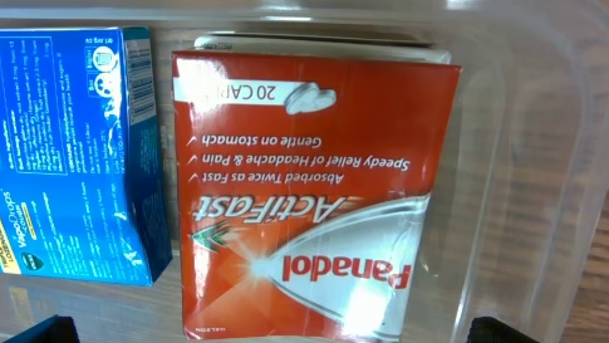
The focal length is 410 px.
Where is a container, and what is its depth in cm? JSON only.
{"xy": [578, 155], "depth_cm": 16.6}
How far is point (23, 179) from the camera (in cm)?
17.4
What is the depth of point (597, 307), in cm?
18.8
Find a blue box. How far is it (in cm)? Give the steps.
Position in the image: (58, 155)
Opposite edges: (41, 28), (65, 277)
Size in pixels = √((65 - 41)² + (277 - 28)²) = 250 px
Actual size ≈ 11.1 cm
Depth = focal length × actual size / size in pixels = 410 × 11.1 / 250 = 18.2 cm
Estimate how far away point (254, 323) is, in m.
0.157
